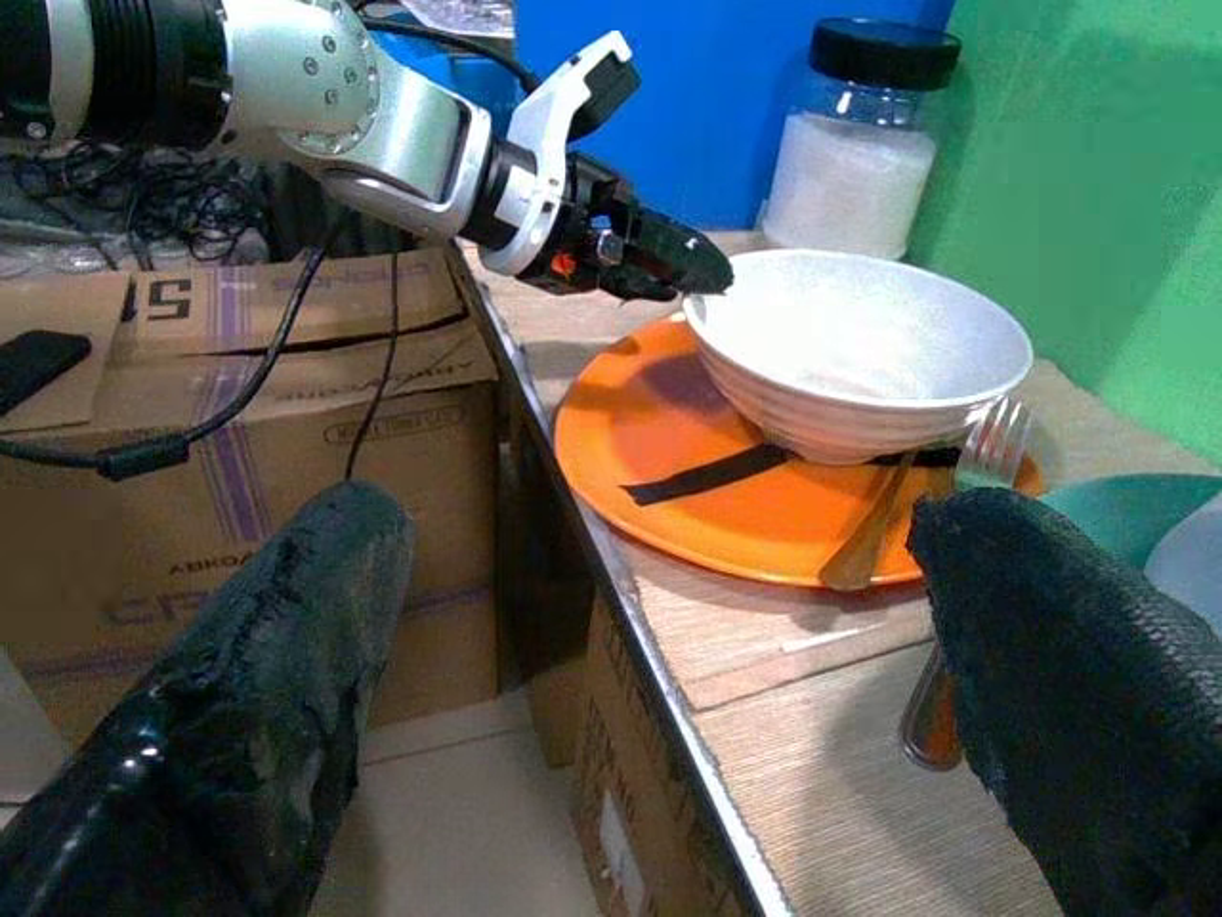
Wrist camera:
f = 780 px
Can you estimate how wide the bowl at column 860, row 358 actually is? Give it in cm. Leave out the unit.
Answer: 14.3
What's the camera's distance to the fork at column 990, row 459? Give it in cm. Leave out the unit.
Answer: 34.0
